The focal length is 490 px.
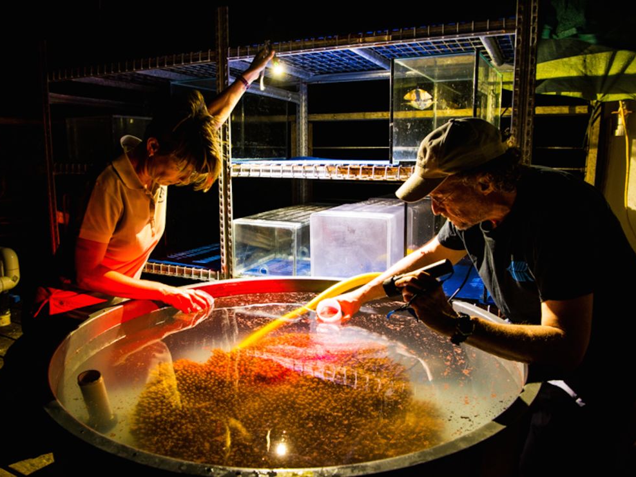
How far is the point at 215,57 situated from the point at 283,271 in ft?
4.19

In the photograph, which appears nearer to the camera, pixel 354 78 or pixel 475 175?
pixel 475 175

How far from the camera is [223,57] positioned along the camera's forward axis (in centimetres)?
263

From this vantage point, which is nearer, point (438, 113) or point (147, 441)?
point (147, 441)

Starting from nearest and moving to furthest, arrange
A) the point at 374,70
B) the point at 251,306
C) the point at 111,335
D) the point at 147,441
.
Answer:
the point at 147,441 → the point at 111,335 → the point at 251,306 → the point at 374,70

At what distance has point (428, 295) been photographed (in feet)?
4.32

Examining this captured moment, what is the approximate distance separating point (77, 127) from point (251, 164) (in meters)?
1.65

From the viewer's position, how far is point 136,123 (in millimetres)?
3565

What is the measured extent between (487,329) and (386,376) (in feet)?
1.56

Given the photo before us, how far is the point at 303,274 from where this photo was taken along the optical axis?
9.81ft

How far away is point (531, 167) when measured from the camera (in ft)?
5.04

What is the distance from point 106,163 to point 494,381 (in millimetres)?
1628

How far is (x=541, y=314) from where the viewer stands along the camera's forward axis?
149cm

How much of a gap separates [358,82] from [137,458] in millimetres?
3697

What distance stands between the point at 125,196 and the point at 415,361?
1.27 metres

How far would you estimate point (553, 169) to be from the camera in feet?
4.94

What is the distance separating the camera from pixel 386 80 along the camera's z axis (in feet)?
12.8

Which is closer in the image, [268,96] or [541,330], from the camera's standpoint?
[541,330]

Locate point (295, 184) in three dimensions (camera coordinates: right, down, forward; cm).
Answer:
(-18, -44, 396)

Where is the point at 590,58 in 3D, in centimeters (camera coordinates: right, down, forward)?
(147, -97, 268)

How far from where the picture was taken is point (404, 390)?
1.56 metres

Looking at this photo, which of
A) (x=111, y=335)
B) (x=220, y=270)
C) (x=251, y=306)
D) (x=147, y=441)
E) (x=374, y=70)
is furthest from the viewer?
(x=374, y=70)

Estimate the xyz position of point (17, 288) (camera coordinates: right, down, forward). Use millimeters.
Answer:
(-2818, 468, 4521)
